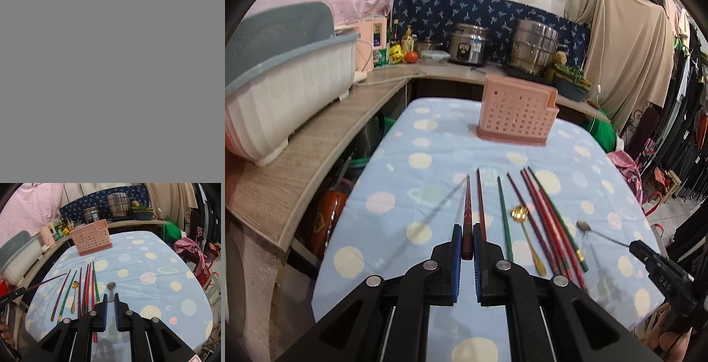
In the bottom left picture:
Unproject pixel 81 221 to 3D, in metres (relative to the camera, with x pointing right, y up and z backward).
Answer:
(-0.449, 0.802, -1.039)

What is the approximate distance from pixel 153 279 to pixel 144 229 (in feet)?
2.69

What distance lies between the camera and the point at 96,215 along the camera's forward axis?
0.87 meters

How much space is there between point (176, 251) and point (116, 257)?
0.88m

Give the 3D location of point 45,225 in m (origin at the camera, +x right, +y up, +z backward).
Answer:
(-0.686, 0.520, -0.577)

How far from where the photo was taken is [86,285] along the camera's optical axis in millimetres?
265

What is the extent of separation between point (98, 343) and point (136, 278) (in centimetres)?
19.8

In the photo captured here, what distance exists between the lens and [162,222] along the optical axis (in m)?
0.65

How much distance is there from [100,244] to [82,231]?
10.9 centimetres

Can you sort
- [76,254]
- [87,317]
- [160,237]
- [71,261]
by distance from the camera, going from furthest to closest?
[160,237] → [76,254] → [71,261] → [87,317]

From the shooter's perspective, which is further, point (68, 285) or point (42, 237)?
point (42, 237)

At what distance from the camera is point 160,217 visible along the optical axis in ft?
2.33

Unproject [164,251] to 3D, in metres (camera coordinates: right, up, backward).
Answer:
(0.226, 0.104, -0.305)

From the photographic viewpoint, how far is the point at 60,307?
222 millimetres

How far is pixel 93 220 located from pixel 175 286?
1.09 m

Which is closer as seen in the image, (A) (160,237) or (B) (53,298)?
(B) (53,298)

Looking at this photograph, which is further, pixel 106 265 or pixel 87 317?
pixel 106 265

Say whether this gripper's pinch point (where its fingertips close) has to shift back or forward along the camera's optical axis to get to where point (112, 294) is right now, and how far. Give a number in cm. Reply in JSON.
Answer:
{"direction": "forward", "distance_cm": 9.1}

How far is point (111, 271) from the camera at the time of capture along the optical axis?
0.936 feet

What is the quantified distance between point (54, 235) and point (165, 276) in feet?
3.60

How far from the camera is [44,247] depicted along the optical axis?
1.975ft

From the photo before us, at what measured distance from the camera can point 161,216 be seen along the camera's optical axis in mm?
712

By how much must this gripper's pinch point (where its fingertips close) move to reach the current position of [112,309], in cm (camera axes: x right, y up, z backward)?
(0.2, -4.4, -6.0)

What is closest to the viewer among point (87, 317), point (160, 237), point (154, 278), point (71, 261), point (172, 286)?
point (87, 317)

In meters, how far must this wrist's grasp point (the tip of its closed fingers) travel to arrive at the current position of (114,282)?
0.12

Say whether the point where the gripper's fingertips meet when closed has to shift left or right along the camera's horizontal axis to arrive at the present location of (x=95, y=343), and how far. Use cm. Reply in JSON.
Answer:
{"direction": "left", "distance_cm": 3.5}

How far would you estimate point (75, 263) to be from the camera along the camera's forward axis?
1.289 feet
